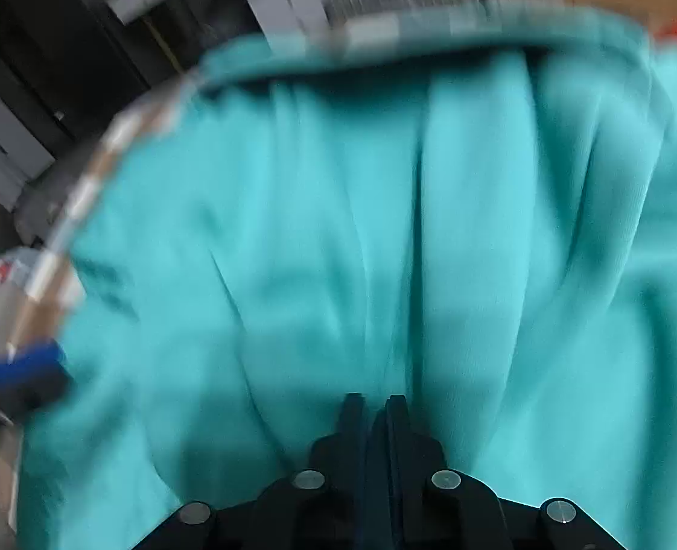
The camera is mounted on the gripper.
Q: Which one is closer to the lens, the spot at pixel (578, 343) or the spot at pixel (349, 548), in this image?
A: The spot at pixel (349, 548).
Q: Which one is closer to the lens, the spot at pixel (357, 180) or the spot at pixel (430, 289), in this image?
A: The spot at pixel (430, 289).
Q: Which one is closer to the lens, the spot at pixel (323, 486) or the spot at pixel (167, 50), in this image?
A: The spot at pixel (323, 486).
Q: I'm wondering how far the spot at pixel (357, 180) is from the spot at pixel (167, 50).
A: Approximately 1757 mm.
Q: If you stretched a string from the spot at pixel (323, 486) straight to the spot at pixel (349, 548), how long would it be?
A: Approximately 16 mm.
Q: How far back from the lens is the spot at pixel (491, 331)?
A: Approximately 117 mm.
